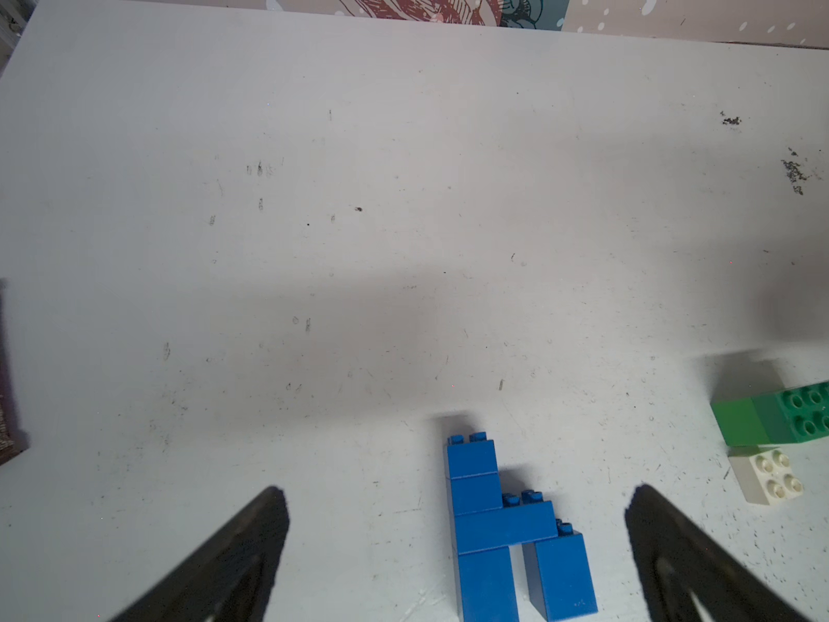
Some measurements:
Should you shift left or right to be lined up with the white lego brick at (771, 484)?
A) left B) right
B
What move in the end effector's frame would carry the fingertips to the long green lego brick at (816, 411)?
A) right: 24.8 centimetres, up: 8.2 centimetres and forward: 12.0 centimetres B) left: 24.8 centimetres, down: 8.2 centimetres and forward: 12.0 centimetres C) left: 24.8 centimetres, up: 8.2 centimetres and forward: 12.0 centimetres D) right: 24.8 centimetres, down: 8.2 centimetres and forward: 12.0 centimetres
D
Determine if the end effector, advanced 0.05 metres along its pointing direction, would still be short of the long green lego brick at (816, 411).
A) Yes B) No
A
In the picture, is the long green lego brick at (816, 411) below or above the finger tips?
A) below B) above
B
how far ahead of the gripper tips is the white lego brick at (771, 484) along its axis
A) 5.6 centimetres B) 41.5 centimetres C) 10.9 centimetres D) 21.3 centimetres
C
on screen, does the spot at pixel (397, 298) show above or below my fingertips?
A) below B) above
B
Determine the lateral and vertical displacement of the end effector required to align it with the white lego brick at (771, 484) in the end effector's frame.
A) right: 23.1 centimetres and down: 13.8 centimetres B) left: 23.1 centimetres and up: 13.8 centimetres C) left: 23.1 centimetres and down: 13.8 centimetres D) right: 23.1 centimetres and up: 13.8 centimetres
A
